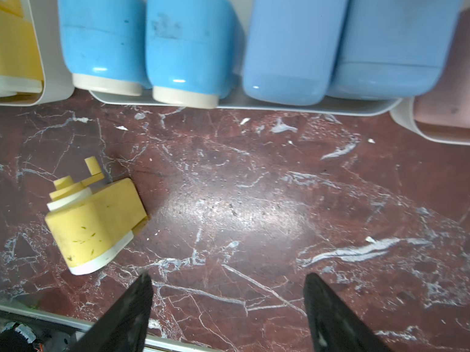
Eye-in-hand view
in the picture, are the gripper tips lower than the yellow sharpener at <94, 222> yes
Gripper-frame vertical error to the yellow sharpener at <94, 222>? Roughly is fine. down 4 centimetres
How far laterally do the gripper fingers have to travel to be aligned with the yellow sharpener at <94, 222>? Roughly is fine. left 12 centimetres
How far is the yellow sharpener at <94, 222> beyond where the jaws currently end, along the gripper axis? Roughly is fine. 9 centimetres
